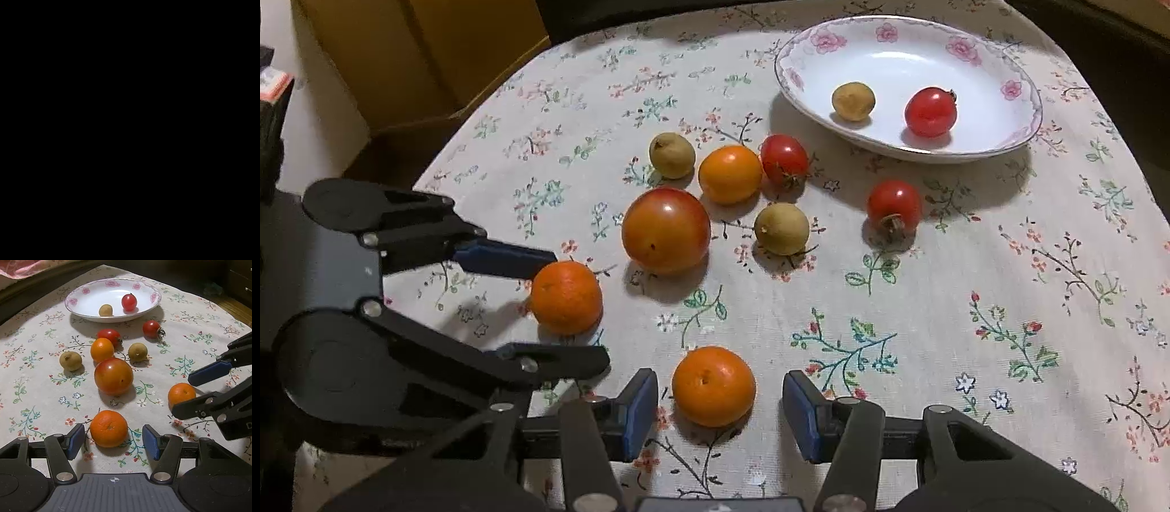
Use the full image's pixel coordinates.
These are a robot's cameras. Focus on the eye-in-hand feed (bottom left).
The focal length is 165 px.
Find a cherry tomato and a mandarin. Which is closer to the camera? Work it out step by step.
Cherry tomato: pixel (109, 335), depth ≈ 22.5 cm
Mandarin: pixel (108, 428), depth ≈ 13.5 cm
Depths: 13.5 < 22.5
Answer: mandarin
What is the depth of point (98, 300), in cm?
31.2
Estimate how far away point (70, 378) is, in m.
0.211
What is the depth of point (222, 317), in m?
0.284
